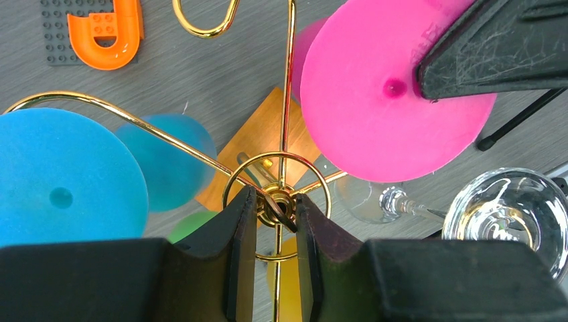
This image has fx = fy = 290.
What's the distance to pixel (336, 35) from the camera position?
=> ~10.2 cm
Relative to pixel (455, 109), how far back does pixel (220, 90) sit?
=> ~34.4 cm
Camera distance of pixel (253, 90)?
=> ~45.9 cm
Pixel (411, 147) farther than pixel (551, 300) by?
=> ~8.5 cm
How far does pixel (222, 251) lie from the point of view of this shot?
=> ~6.5 cm
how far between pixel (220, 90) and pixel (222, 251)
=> ~42.0 cm
